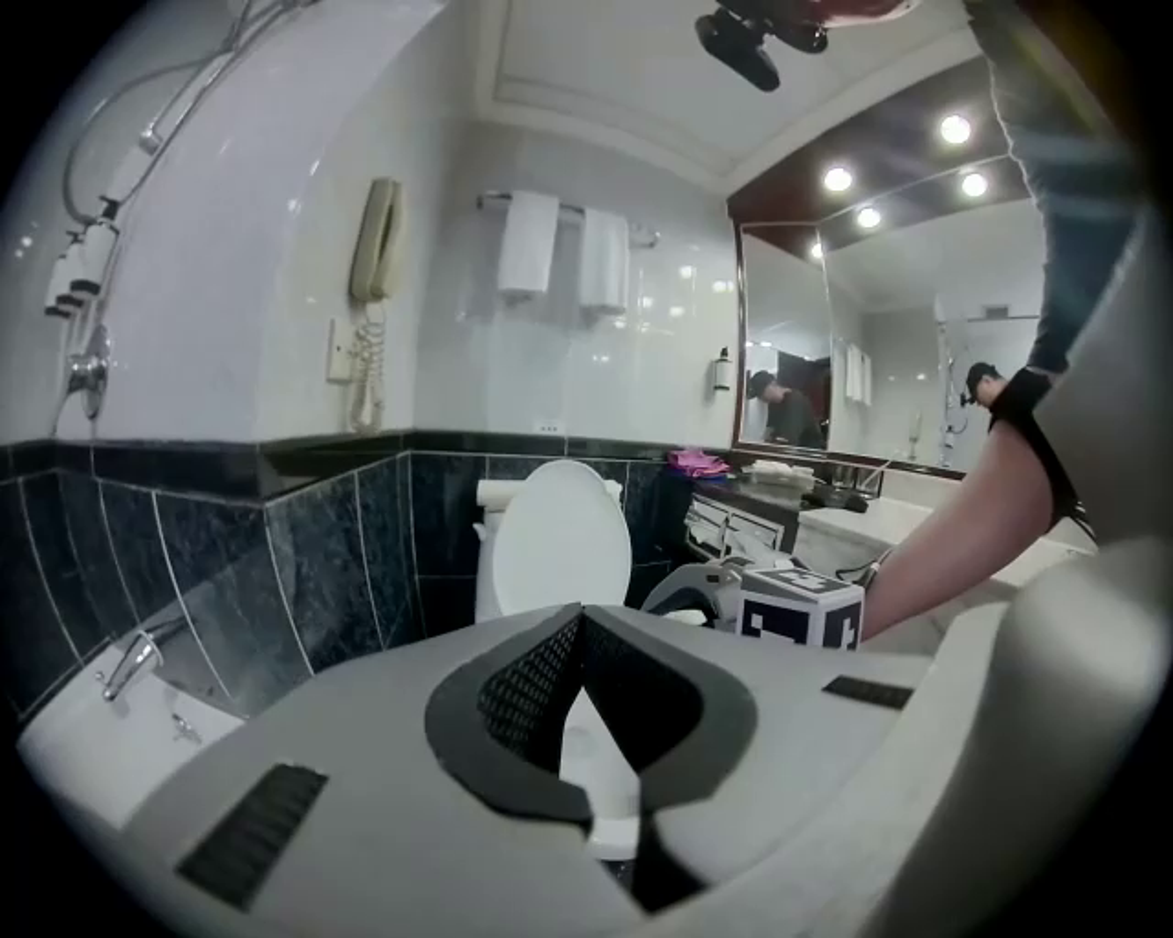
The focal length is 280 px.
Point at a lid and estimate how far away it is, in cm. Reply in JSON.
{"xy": [563, 545], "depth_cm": 67.8}
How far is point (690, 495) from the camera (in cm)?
82.9
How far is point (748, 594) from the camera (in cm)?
15.5
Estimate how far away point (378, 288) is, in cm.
31.9
